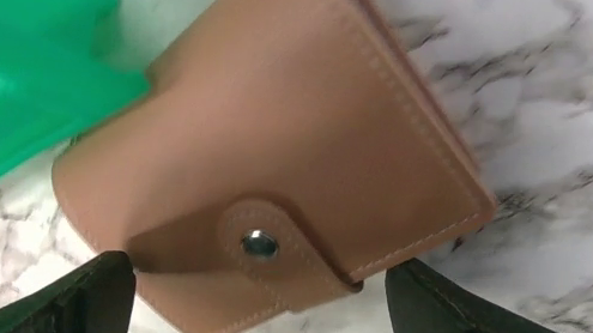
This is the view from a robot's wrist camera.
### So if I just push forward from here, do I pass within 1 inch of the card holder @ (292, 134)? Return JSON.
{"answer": false}

